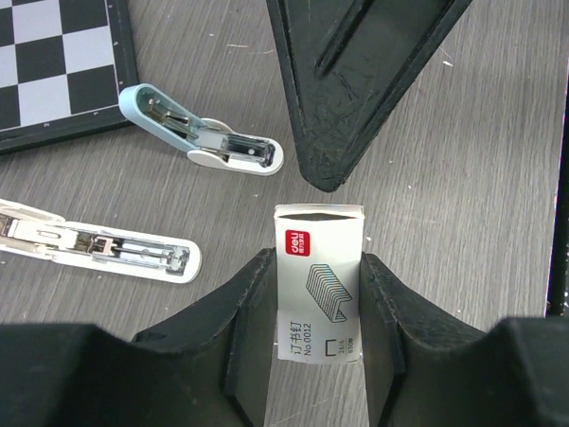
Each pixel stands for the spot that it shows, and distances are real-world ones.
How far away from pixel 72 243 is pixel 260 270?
19.4cm

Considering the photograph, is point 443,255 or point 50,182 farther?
point 50,182

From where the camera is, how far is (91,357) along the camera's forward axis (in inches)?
1.43

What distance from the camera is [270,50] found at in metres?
0.33

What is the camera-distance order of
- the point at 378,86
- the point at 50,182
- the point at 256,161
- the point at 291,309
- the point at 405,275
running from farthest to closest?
the point at 50,182 → the point at 256,161 → the point at 405,275 → the point at 291,309 → the point at 378,86

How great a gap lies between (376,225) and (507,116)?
13.7 centimetres

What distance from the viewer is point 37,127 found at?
30.7 cm

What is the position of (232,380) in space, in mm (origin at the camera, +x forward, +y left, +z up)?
(73, 9, -29)

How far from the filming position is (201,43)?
0.34m

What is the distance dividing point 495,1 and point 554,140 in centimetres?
13.4

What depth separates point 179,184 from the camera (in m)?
0.31

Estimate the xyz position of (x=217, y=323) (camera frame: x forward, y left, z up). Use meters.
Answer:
(0.082, 0.013, -0.022)

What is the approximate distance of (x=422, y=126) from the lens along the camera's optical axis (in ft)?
1.00

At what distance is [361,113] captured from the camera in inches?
4.77

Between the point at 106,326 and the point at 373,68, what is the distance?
0.25 m

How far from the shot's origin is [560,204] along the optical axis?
0.28 metres

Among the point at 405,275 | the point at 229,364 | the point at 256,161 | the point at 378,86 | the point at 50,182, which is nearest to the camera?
the point at 229,364

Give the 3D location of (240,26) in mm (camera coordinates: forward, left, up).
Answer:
(342, 36, 155)

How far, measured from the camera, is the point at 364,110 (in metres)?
0.12

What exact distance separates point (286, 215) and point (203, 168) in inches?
7.36

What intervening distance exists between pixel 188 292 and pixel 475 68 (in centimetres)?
27.9

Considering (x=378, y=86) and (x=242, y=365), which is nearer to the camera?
(x=242, y=365)

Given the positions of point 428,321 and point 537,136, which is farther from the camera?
point 537,136
